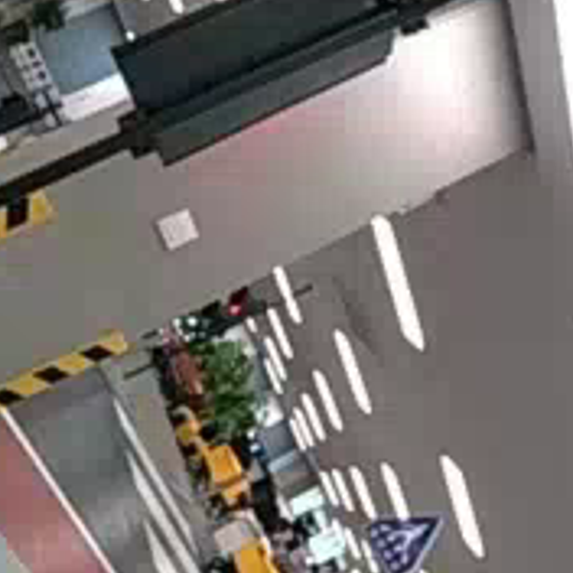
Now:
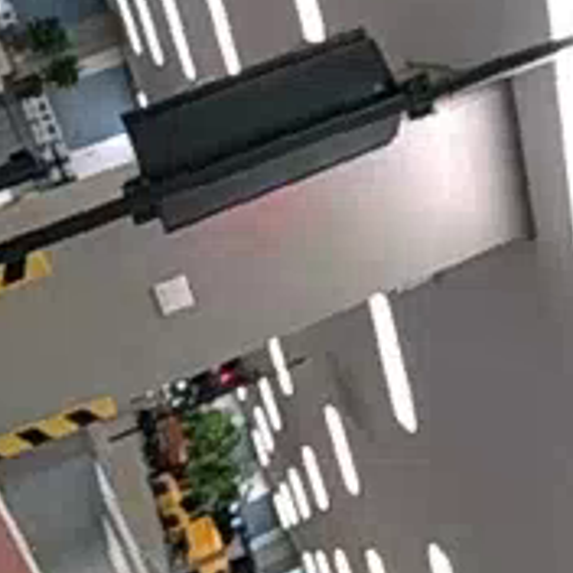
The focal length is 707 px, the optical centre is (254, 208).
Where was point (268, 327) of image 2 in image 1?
[273, 256]
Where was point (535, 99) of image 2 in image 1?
[530, 6]
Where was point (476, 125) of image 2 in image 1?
[471, 36]
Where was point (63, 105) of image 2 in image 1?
[52, 50]
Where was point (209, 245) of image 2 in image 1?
[210, 176]
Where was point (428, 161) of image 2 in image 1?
[423, 77]
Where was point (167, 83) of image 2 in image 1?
[155, 18]
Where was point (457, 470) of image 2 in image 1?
[465, 383]
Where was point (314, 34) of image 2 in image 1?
out of view
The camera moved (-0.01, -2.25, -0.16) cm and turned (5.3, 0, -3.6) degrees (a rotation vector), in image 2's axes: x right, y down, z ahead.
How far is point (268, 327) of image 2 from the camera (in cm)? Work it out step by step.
Match in image 1: (273, 256)
Lens distortion: small
Without the rotation = (273, 256) rotated by (-5.3, 0, 3.6) degrees = (268, 323)
Disparity in y = 323 − 327 = -4 px, too small to triangulate
Depth by eye ≈ 277.0 cm
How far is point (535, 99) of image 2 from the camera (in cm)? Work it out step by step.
Match in image 1: (530, 6)
Lens distortion: small
Without the rotation = (530, 6) rotated by (-5.3, 0, 3.6) degrees = (534, 92)
Disparity in y = 92 − 99 = -7 px, too small to triangulate
Depth by eye ≈ 267.9 cm
